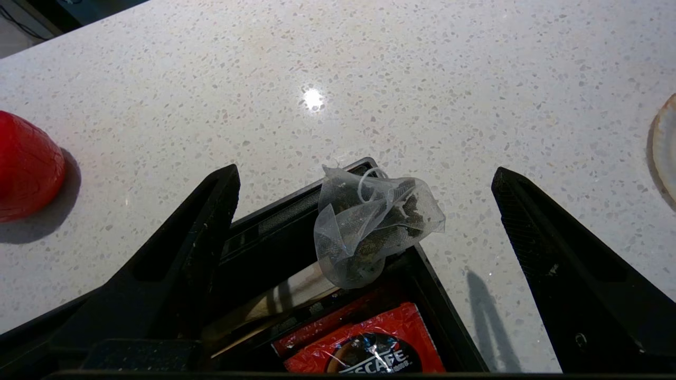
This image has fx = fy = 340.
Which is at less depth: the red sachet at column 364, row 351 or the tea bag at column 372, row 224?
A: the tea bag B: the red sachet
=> A
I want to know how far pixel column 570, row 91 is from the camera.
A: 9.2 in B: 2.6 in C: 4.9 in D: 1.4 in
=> A
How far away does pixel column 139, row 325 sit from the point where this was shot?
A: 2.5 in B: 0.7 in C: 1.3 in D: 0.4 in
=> A
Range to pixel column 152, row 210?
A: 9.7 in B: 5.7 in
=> A
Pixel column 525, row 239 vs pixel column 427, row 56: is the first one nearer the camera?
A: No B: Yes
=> B
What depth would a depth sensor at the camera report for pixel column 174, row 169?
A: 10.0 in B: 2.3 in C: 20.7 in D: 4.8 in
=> A
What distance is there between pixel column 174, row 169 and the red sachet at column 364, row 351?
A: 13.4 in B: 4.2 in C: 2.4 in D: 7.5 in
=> D
